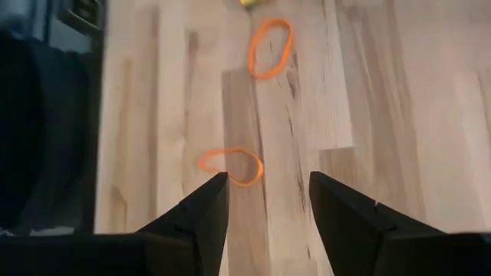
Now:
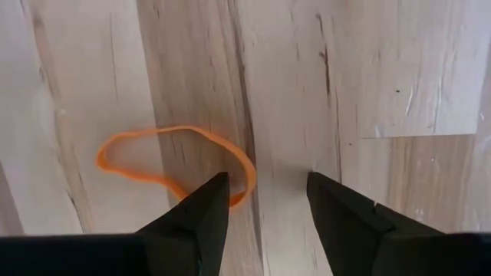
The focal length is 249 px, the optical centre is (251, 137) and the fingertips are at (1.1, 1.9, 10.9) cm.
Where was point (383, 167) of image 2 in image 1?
[318, 163]
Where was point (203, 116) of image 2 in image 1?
[243, 144]
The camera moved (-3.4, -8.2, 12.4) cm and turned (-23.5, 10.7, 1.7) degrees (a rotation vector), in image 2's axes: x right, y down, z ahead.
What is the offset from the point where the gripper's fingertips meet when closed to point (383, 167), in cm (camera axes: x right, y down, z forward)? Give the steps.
Match in image 1: (318, 163)
Lens distortion: small
With the camera's turn undone = (318, 163) rotated by (23.5, -10.7, -1.7) degrees = (270, 57)
Parallax in x = 270 - 383 = -113 px
Pixels from centre = 270 - 251 = 19 px
Depth = (focal length × move right - pixels from centre × move ahead) / parallax = (249 × (-3.4) - 19 × 12.4) / (-113) = (-846.6 - 235.6) / (-113) = -1082.2 / (-113) = 9.6 cm
Right of the camera = (x - centre x) × depth / focal length = (383 - 251) × 9.6 / 249 = 5.1 cm
Down from the camera = (y - centre y) × depth / focal length = (167 - 137) × 9.6 / 249 = 1.2 cm
From the fingertips = (right, down, depth) - fingertips = (5.1, 1.2, 9.6) - (1.1, 1.9, 10.9) = (4.0, -0.7, -1.3) cm
Would the fingertips close on that exact spot? maybe
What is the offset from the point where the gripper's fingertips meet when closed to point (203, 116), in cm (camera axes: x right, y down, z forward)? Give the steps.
Match in image 1: (243, 144)
Lens distortion: small
With the camera's turn undone = (243, 144) rotated by (23.5, -10.7, -1.7) degrees = (191, 36)
Parallax in y = 36 - 116 = -80 px
Pixels from centre = 36 - 137 = -101 px
Depth = (focal length × move down - pixels from centre × move ahead) / parallax = (249 × (-8.2) - (-101) × 12.4) / (-80) = (-2041.8 - (-1252.4)) / (-80) = -789.4 / (-80) = 9.9 cm
Right of the camera = (x - centre x) × depth / focal length = (203 - 251) × 9.9 / 249 = -1.9 cm
Down from the camera = (y - centre y) × depth / focal length = (116 - 137) × 9.9 / 249 = -0.8 cm
From the fingertips = (right, down, depth) - fingertips = (-1.9, -0.8, 9.9) - (1.1, 1.9, 10.9) = (-3.0, -2.7, -1.0) cm
Would the fingertips close on that exact spot? no
